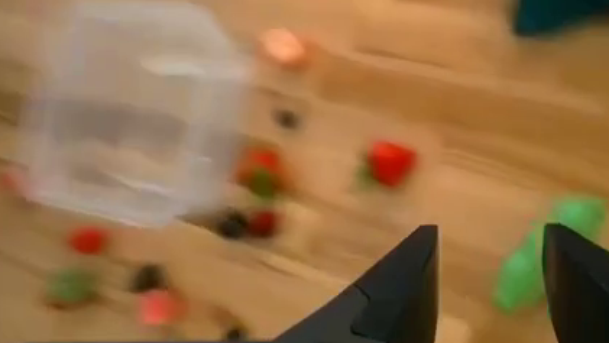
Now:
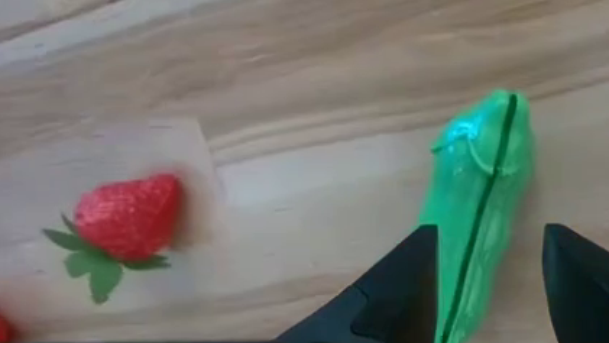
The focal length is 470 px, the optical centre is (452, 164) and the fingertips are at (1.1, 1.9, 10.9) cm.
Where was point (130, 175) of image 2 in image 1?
[392, 141]
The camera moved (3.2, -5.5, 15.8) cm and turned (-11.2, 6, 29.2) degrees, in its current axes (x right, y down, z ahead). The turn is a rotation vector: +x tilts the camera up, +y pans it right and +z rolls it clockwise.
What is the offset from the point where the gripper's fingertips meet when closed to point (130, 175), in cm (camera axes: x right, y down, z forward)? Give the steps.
Same point in image 1: (392, 141)
Lens distortion: small
Corrected for the turn = (392, 141) rotated by (11.2, -6, -29.2) degrees = (314, 96)
Shift in x = 314 − 130 = 184 px
Pixels from centre = 314 − 452 = -138 px
Depth = (focal length × move right − pixels from centre × move ahead) ÷ shift = (470 × 3.2 − (-138) × 15.8) ÷ 184 = (1504 − (-2180.4)) ÷ 184 = 3684.4 ÷ 184 = 20.0 cm
Right of the camera = (x − centre x) × depth ÷ focal length = (130 − 452) × 20.0 ÷ 470 = -13.7 cm
Down from the camera = (y − centre y) × depth ÷ focal length = (175 − 164) × 20.0 ÷ 470 = 0.5 cm
Offset = (right, down, depth) − fingertips = (-13.7, 0.5, 20.0) − (1.1, 1.9, 10.9) = (-14.8, -1.4, 9.1) cm
Is that point where the fingertips would close? no
